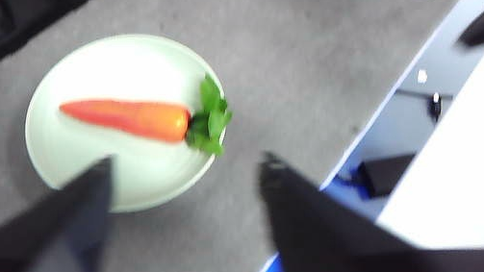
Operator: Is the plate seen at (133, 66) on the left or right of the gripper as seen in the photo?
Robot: left
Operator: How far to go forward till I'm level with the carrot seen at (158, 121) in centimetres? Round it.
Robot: 29 centimetres
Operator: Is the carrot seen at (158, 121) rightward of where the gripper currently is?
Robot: no
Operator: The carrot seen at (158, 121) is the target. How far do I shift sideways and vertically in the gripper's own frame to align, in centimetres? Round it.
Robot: left 3 centimetres / down 13 centimetres
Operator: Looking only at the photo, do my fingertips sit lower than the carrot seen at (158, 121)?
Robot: yes
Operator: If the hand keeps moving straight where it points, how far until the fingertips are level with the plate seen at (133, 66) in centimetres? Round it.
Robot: 36 centimetres
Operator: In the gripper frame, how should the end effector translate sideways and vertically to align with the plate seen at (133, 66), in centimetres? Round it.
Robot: left 6 centimetres / down 9 centimetres
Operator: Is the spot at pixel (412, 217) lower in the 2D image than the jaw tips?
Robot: yes
